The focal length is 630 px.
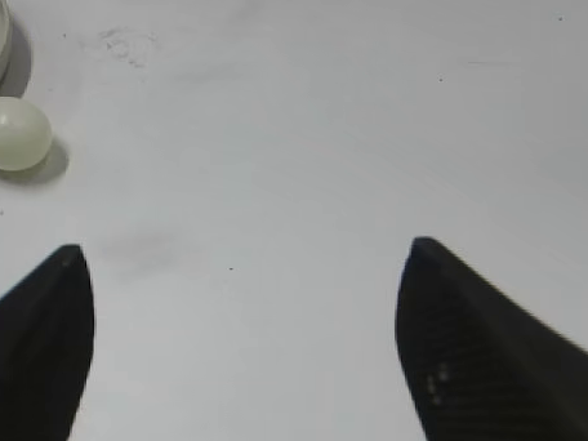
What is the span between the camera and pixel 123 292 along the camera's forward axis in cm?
36.2

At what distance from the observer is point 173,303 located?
0.357 meters

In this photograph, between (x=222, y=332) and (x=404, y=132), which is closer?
(x=222, y=332)

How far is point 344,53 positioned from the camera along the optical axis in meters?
0.460

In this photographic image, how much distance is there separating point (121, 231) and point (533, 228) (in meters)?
0.243

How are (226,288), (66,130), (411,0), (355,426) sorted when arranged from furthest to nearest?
(411,0) → (66,130) → (226,288) → (355,426)

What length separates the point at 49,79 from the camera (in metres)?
0.444

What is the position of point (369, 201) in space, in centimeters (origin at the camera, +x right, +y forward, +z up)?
(4.6, 39.2, 1.2)

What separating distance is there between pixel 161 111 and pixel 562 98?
0.272 metres

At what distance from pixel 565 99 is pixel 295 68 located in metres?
0.183

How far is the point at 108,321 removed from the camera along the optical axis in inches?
13.89

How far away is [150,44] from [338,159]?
6.85 inches

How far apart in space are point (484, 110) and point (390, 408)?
0.211 meters

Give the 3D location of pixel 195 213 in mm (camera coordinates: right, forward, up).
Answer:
(-61, 387, 4)

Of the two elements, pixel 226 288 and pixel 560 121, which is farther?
pixel 560 121

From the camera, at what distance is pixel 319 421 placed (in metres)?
0.326

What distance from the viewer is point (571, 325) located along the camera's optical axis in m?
0.348

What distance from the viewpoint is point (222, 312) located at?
0.355m

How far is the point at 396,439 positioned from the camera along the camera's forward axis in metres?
0.323

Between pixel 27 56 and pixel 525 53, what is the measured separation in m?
0.365

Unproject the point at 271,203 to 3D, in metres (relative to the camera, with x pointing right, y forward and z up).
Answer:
(-0.014, 0.391, 0.011)

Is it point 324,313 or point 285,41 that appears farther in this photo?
point 285,41

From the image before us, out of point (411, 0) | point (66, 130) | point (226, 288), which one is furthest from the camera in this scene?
point (411, 0)
